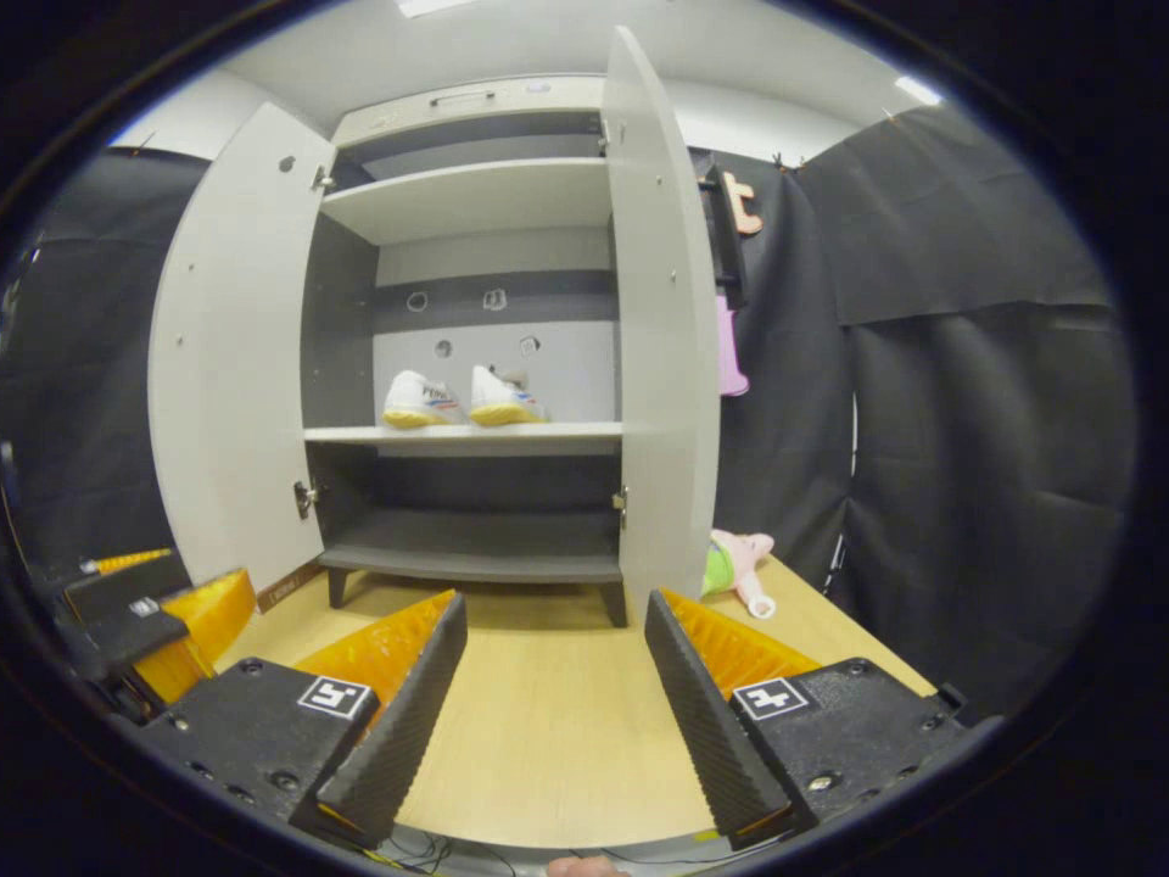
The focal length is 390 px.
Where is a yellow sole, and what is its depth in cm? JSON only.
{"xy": [492, 415], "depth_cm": 45.6}
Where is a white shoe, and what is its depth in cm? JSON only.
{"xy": [421, 403], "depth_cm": 46.8}
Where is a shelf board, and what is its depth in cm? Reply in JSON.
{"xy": [535, 193], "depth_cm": 52.6}
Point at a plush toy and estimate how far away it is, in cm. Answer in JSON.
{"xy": [736, 552], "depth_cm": 60.6}
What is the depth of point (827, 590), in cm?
100.8
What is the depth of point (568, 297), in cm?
70.4
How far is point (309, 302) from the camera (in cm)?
49.1
